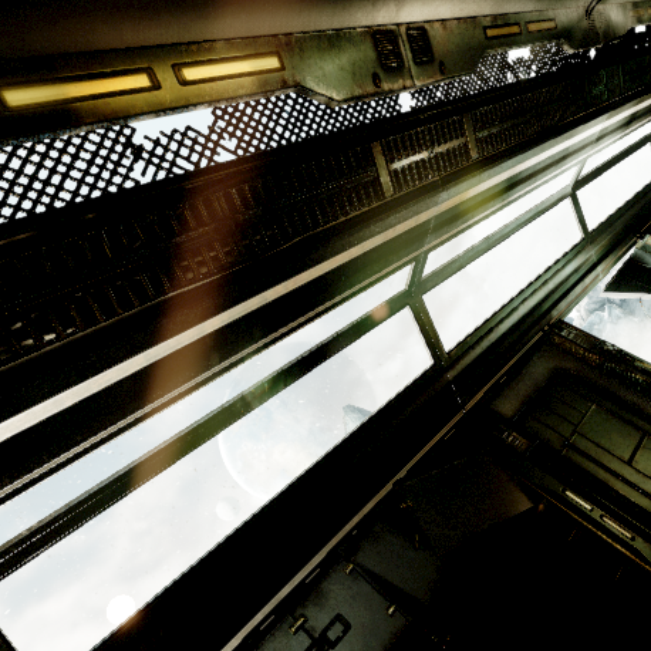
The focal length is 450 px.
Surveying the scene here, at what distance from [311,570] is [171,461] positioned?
4.13 ft

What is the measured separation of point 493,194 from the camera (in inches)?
168

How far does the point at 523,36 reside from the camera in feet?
14.2

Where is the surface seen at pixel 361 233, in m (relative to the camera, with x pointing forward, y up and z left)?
(2.95, 0.56, -0.23)

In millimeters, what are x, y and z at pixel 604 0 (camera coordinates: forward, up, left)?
(5542, 3581, -3110)

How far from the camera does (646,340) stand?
1956cm

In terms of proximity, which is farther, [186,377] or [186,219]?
[186,377]

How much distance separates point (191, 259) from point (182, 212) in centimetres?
21

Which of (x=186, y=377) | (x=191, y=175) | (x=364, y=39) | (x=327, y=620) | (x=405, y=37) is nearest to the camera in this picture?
(x=191, y=175)

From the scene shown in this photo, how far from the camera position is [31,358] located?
1718mm

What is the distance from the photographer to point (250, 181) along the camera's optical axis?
7.88 ft

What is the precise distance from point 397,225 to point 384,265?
30 cm

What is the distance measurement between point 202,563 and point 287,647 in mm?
760

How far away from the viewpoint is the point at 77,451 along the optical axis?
2.05 meters

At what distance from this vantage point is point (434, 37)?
11.4 ft

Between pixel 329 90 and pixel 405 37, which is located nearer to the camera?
pixel 329 90

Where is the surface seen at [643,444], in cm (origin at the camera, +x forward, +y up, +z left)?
(419, -112, -297)

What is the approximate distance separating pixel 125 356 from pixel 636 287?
8206 millimetres

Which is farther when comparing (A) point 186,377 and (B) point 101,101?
(A) point 186,377

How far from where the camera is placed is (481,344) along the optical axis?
451 cm

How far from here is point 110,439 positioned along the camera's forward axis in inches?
85.4

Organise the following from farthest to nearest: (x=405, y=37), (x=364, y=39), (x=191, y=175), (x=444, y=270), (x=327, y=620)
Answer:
1. (x=444, y=270)
2. (x=405, y=37)
3. (x=364, y=39)
4. (x=327, y=620)
5. (x=191, y=175)

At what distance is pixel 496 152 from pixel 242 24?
2.40 meters
